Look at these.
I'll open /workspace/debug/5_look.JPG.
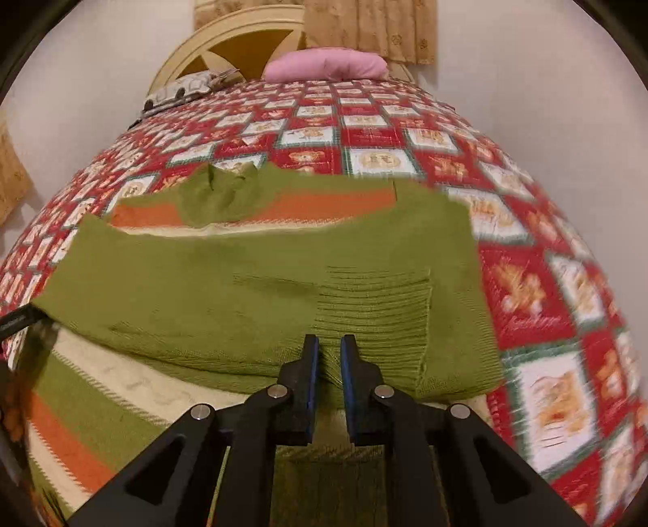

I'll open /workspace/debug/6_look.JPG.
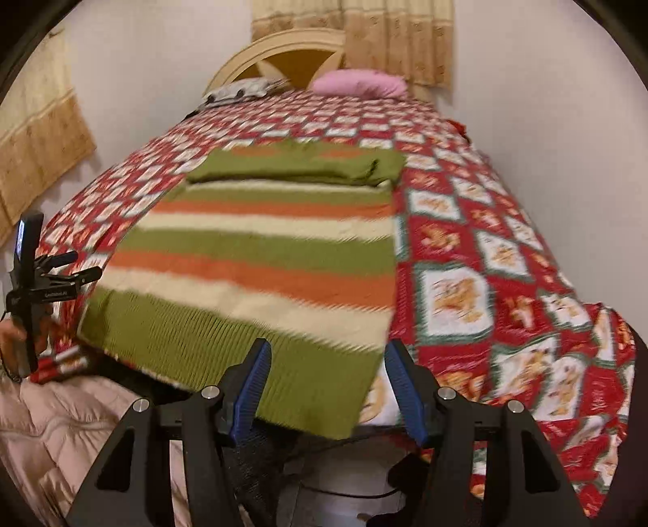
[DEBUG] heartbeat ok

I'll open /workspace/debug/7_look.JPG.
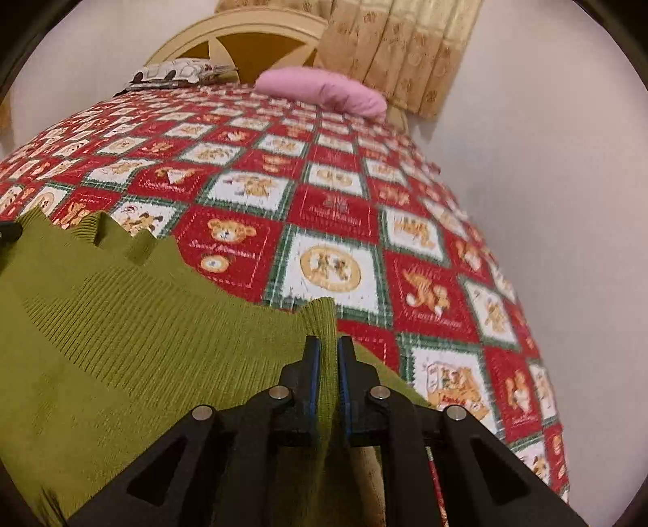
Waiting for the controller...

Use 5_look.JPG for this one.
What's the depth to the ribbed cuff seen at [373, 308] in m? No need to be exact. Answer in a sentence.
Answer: The scene depth at the ribbed cuff seen at [373, 308] is 0.13 m.
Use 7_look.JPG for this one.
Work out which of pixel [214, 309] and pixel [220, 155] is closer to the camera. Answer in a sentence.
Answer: From the camera's viewpoint, the closer of pixel [214, 309] and pixel [220, 155] is pixel [214, 309].
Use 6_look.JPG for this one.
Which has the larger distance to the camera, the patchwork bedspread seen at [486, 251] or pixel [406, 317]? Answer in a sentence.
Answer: In terms of distance to the camera, between the patchwork bedspread seen at [486, 251] and pixel [406, 317] the larger belongs to the patchwork bedspread seen at [486, 251].
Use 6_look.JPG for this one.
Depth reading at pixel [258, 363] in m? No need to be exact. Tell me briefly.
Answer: Pixel [258, 363] is at a depth of 0.09 m.
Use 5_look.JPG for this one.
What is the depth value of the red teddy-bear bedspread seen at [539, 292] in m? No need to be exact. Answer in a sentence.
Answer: Measured from the camera, the red teddy-bear bedspread seen at [539, 292] is 0.14 m away.
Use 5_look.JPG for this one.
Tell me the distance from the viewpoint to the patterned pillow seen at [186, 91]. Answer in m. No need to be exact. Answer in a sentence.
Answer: Looking through the camera, the patterned pillow seen at [186, 91] is about 0.88 m away.
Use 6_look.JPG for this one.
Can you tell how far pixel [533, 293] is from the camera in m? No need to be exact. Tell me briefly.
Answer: The distance from the camera to pixel [533, 293] is 0.23 m.
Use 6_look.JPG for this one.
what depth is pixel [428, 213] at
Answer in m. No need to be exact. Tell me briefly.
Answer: The camera's distance to pixel [428, 213] comes out to 0.33 m.
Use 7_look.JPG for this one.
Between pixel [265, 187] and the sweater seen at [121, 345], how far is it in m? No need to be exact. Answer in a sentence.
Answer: The straight-line distance between the sweater seen at [121, 345] and pixel [265, 187] is 0.20 m.
